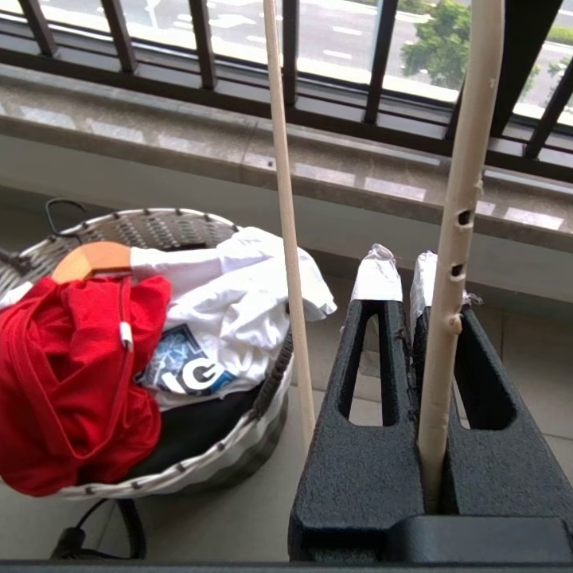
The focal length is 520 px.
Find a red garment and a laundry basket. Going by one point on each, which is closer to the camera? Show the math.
Red garment: at (74, 419), depth: about 46.0 cm
Laundry basket: at (169, 229), depth: about 67.1 cm
Compare the depths: 46.0 < 67.1
Closer: red garment
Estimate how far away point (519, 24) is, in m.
0.648
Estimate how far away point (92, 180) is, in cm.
87.5
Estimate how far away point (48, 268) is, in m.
0.634
